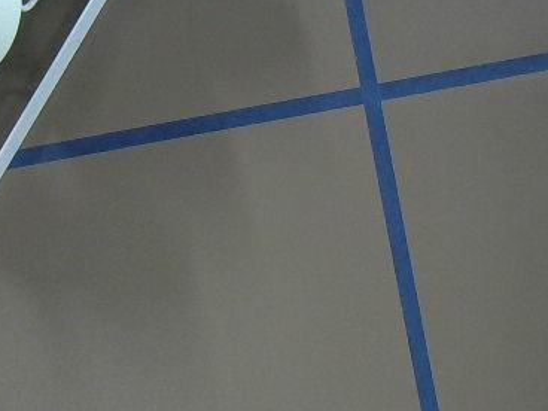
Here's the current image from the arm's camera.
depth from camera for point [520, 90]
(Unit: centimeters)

39.1 centimeters

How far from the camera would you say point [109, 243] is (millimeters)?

407 millimeters

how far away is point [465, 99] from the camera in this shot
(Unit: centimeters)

39.4 centimeters

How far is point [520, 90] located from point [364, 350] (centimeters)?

17.5 centimeters

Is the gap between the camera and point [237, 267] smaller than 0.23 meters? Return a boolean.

false

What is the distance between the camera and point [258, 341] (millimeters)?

395 millimeters

